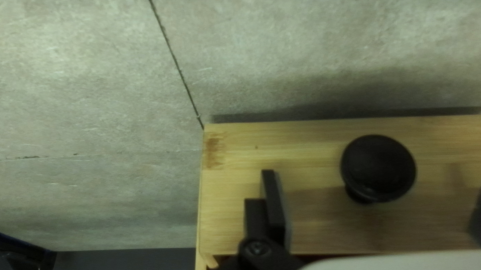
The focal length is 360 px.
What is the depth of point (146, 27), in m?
0.142
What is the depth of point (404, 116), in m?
0.200
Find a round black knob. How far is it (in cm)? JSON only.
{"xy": [378, 167], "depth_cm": 16.1}
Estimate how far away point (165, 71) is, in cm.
16.6
